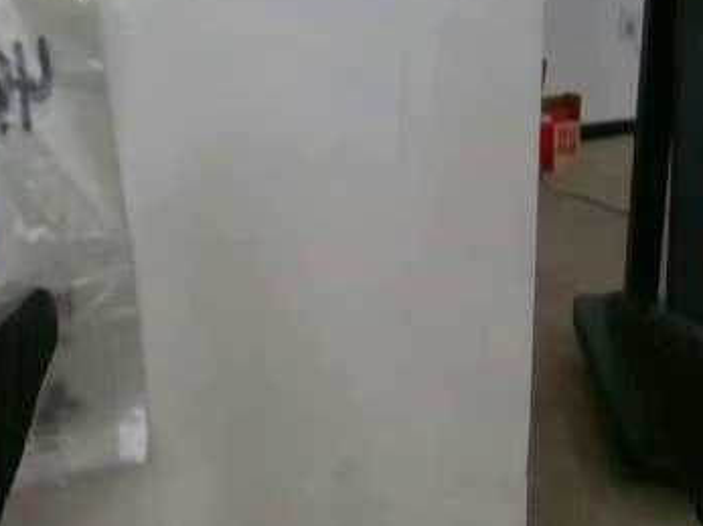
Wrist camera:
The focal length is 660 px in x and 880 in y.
### Compare the depth of the surface at 310,142 and the surface at 456,518; which is closer to the camera?
The surface at 310,142

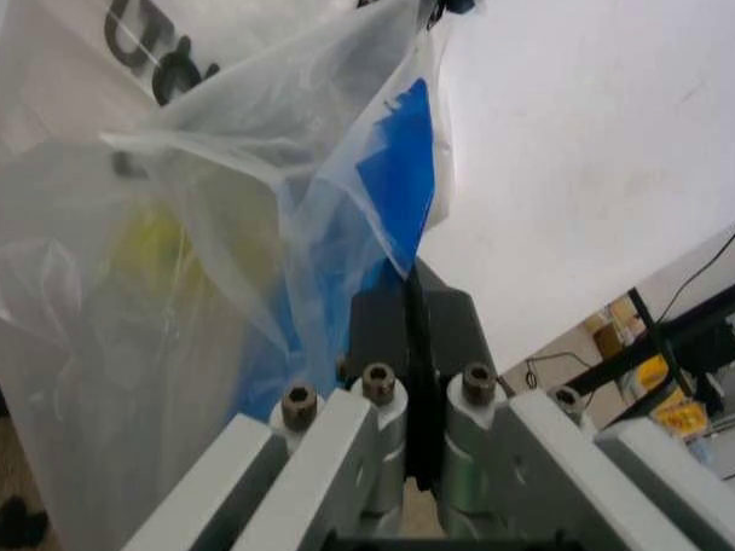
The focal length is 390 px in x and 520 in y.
### Compare the depth of the surface at 580,114 and the surface at 606,294; which is closer to the camera?
The surface at 580,114

